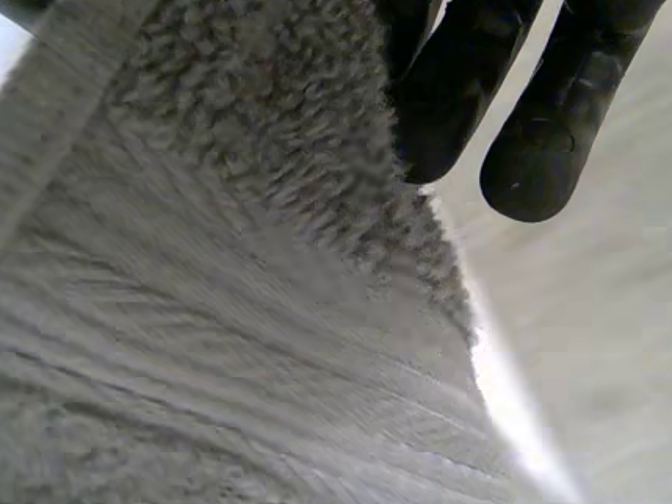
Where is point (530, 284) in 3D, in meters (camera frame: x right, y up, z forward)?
(0.183, -0.030, 0.583)

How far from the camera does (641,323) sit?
51.7 cm

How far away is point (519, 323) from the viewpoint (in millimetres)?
586

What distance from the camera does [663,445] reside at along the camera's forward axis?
1.633ft

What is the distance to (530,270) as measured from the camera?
585mm

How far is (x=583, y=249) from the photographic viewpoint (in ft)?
1.823

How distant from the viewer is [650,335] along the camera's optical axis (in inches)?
20.15

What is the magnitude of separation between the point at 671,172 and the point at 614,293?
0.112 meters

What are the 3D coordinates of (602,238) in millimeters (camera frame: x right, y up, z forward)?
(236, 12, 545)

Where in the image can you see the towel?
[202, 370]

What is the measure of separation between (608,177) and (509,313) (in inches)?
6.10

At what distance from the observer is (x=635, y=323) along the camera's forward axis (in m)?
0.521

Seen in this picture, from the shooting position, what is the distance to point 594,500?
1.730ft
